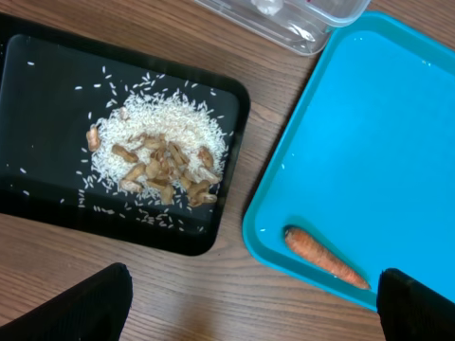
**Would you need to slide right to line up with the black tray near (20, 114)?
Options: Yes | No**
No

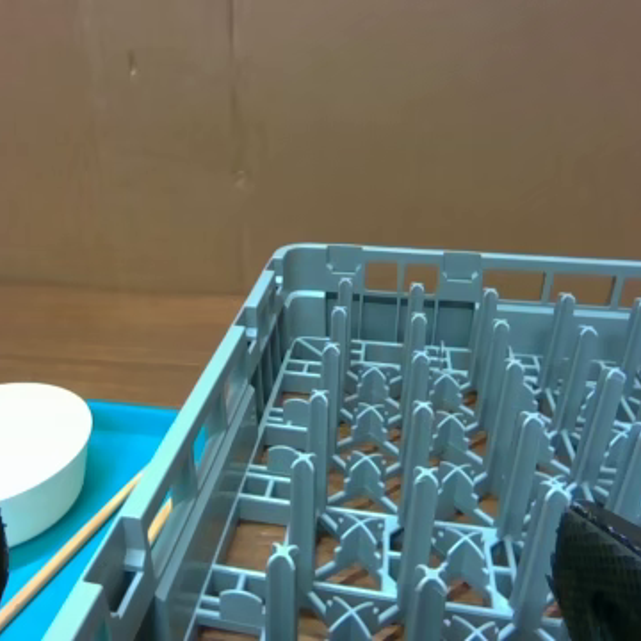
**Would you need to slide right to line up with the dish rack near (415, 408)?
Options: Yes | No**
Yes

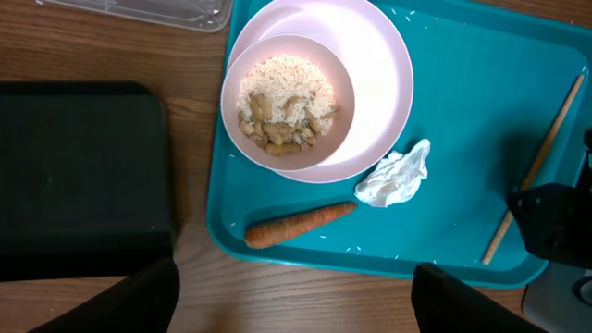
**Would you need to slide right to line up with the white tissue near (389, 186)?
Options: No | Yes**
Yes

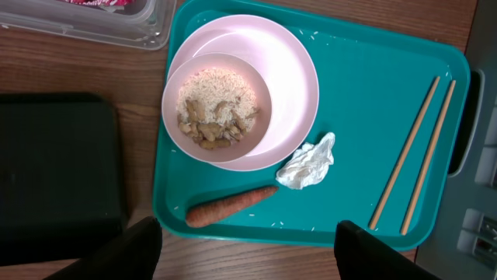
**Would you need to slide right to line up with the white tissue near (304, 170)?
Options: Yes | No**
Yes

